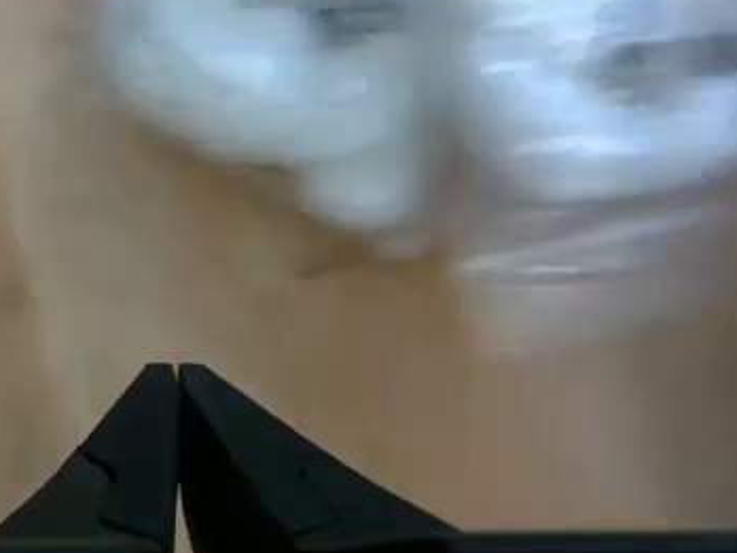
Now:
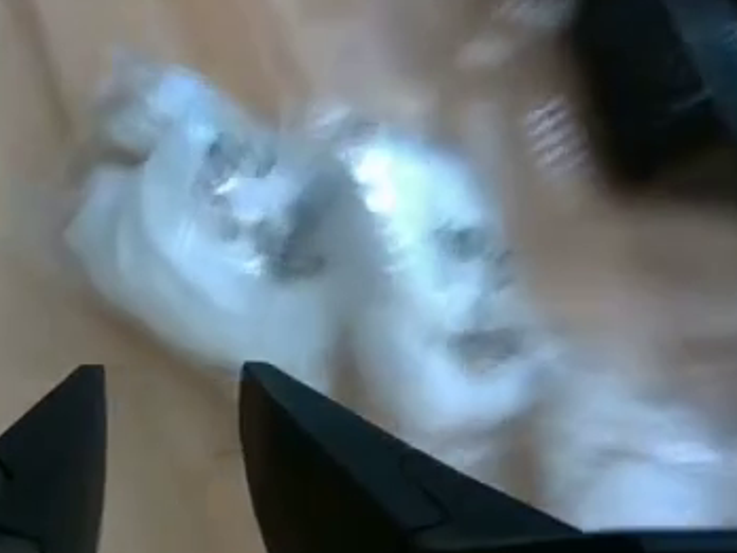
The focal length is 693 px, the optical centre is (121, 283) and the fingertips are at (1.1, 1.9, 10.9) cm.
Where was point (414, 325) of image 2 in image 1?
[519, 52]
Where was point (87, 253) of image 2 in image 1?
[113, 68]
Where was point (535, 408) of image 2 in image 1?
out of view
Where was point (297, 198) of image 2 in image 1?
out of view
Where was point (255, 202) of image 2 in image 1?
out of view
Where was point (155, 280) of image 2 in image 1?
[181, 83]
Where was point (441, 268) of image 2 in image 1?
out of view
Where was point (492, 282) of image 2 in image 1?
out of view
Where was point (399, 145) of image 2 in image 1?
out of view
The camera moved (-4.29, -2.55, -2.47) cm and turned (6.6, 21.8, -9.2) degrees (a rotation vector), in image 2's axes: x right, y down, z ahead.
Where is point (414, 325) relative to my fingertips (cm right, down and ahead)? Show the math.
Match in image 1: (519, 52)
Lens distortion: small
Corrected for the turn = (519, 52) rotated by (-6.6, -21.8, 9.2) degrees = (235, 198)
Disparity in x = 235 - 414 = -179 px
Pixels from centre = 235 - 121 = 114 px
Depth = (focal length × move right - pixels from centre × move ahead) / disparity = (693 × (-4.29) - 114 × (-2.47)) / (-179) = (-2972.97 - (-281.58)) / (-179) = -2691.39 / (-179) = 15.0 cm
Right of the camera = (x - centre x) × depth / focal length = (414 - 121) × 15.0 / 693 = 6.3 cm
Down from the camera = (y - centre y) × depth / focal length = (325 - 283) × 15.0 / 693 = 0.9 cm
Offset = (right, down, depth) - fingertips = (6.3, 0.9, 15.0) - (1.1, 1.9, 10.9) = (5.2, -1.0, 4.1) cm
Between the fingers? no
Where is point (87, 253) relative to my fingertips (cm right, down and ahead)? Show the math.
Match in image 1: (113, 68)
Lens distortion: small
Corrected for the turn = (113, 68) rotated by (-6.6, -21.8, 9.2) degrees = (-129, 121)
Disparity in x = -129 - 87 = -216 px
Pixels from centre = -129 - 121 = -250 px
Depth = (focal length × move right - pixels from centre × move ahead) / disparity = (693 × (-4.29) - (-250) × (-2.47)) / (-216) = (-2972.97 - 617.5) / (-216) = -3590.47 / (-216) = 16.6 cm
Right of the camera = (x - centre x) × depth / focal length = (87 - 121) × 16.6 / 693 = -0.8 cm
Down from the camera = (y - centre y) × depth / focal length = (253 - 283) × 16.6 / 693 = -0.7 cm
Offset = (right, down, depth) - fingertips = (-0.8, -0.7, 16.6) - (1.1, 1.9, 10.9) = (-1.9, -2.6, 5.7) cm
Between the fingers? no
